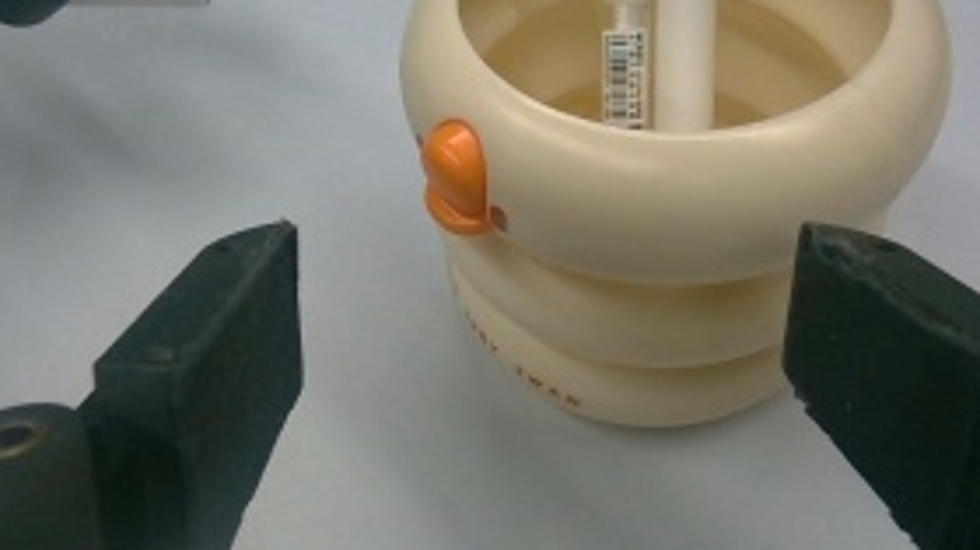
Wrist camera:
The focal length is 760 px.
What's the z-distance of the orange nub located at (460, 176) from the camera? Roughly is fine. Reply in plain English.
The orange nub located at (460, 176) sits about 0.13 meters away.

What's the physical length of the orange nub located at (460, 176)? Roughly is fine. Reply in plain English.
It's about 0.02 meters long.

